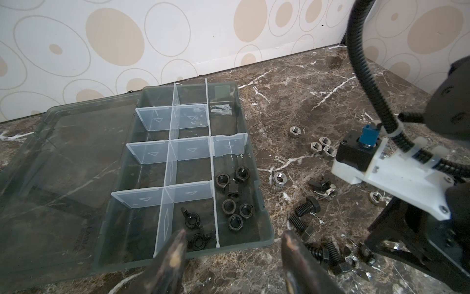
Q: Along the image's horizontal axis, which side of the black screw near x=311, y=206 do the jaws fall on?
A: left
Q: From what you can see on screen, is the silver nut near x=294, y=132 up or down from the black screw?
A: up
Q: Considering the location of the black nut near x=247, y=210, what displacement along the camera's left/right, up/down and forward/back would the black screw near x=311, y=206 need to reach it? (in cm) Positive means right and down and forward.
A: (-9.5, 0.6, 0.2)
Q: Is the silver nut near x=294, y=132 to the left or right of the gripper in the image?
A: right
